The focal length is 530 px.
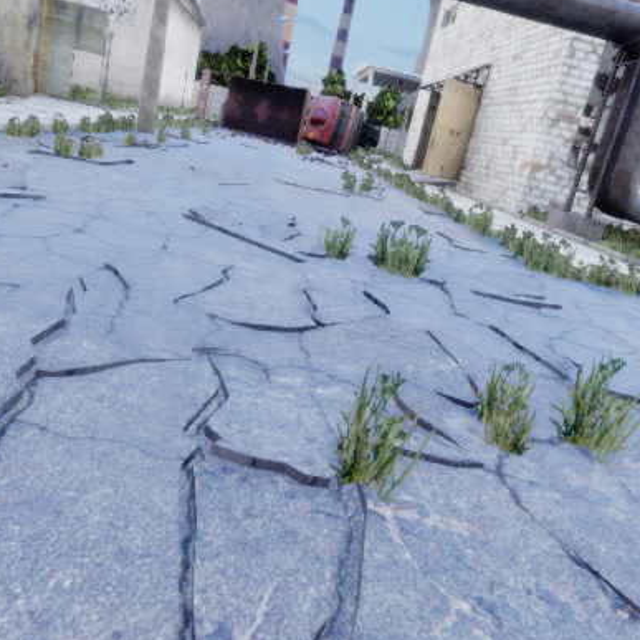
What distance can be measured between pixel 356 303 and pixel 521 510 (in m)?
2.10

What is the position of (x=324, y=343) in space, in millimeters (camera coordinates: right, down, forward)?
(31, 121, 3163)

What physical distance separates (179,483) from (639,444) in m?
2.38

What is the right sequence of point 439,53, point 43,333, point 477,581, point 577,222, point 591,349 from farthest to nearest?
point 439,53 → point 577,222 → point 591,349 → point 43,333 → point 477,581

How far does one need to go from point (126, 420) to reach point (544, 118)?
1720 cm

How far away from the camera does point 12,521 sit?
4.84 feet

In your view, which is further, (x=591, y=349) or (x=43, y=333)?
(x=591, y=349)

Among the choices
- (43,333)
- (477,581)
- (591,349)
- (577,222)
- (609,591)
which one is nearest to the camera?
(477,581)

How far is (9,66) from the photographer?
16.0 m

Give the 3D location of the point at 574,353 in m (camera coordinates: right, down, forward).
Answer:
(1.96, 0.23, 4.10)

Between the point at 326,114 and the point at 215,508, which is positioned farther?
the point at 326,114

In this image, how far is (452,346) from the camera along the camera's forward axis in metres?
3.35

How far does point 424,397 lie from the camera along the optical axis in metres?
2.66

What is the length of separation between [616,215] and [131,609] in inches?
598

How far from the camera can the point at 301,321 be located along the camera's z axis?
11.0ft

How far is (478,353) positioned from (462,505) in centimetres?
151

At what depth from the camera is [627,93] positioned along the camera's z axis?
11770 mm

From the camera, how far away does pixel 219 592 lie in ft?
4.65

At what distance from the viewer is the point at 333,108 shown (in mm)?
30129

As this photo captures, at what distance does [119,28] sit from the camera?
32434mm

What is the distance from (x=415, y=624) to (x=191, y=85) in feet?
174

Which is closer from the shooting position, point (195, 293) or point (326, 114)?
point (195, 293)

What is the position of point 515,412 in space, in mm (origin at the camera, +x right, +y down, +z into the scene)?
(934, 428, 2584)
